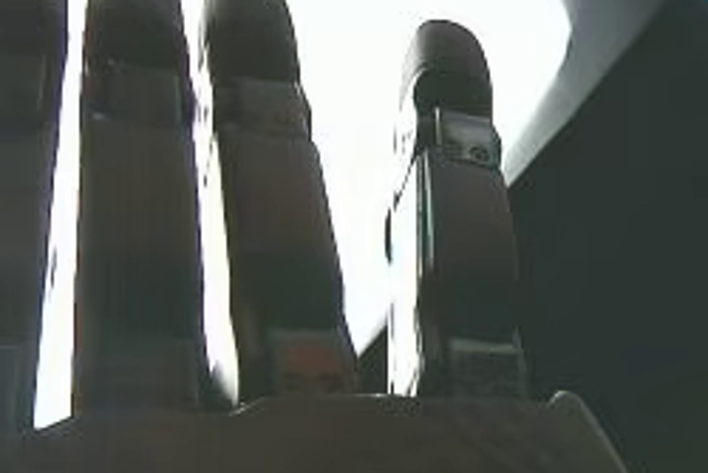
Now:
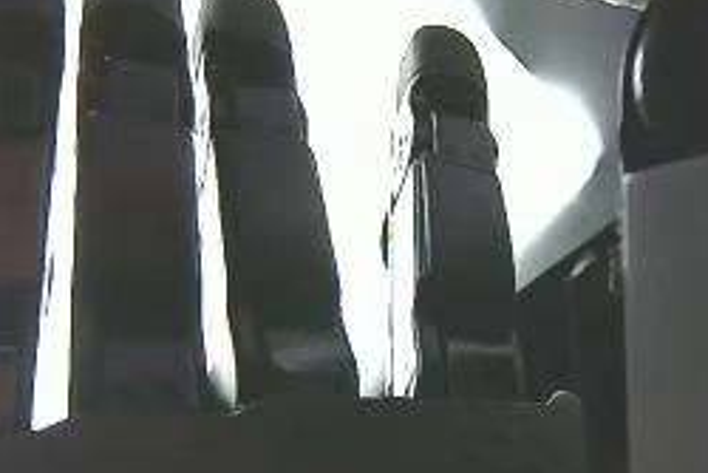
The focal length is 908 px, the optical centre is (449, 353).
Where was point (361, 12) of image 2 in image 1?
out of view
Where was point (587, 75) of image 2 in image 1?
out of view
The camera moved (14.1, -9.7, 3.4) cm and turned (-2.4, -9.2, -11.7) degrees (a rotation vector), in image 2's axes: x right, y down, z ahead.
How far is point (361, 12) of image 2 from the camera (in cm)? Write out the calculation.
Match in image 1: out of view, so can't triangulate
Depth ≈ 48.6 cm
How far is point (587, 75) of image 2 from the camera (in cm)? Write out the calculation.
Match in image 1: out of view, so can't triangulate
Depth ≈ 55.0 cm
